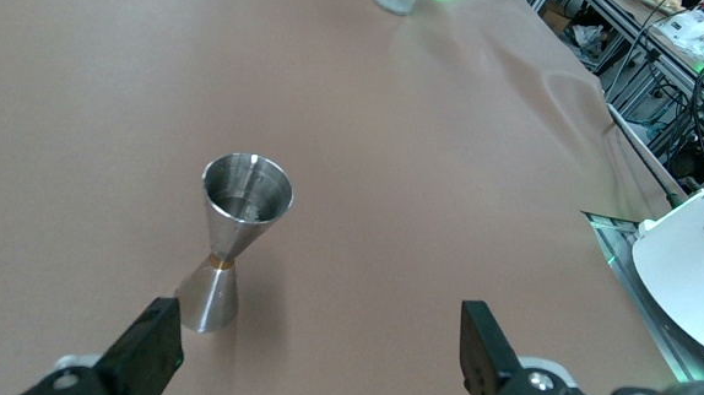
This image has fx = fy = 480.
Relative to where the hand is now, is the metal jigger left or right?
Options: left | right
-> left
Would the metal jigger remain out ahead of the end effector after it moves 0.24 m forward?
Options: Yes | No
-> No
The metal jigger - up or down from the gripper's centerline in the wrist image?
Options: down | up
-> up
